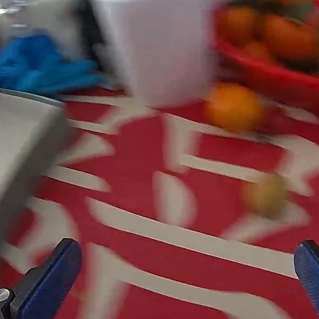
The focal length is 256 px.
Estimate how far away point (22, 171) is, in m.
0.157
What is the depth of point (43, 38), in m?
0.215
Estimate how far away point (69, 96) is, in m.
0.239
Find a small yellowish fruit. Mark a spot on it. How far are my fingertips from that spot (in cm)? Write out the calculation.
Where the fingertips would meet: pixel (188, 237), depth ≈ 12.9 cm
Small yellowish fruit: pixel (264, 195), depth ≈ 13.5 cm
Forward = object depth - fingertip depth = 13.5 - 12.9 = 0.6 cm
Right of the fingertips ≈ 4.2 cm
Down from the fingertips ≈ -2.1 cm
Total distance = √(forward² + right² + down²) = √(0.6² + 4.2² + (-2.1)²) = 4.7 cm
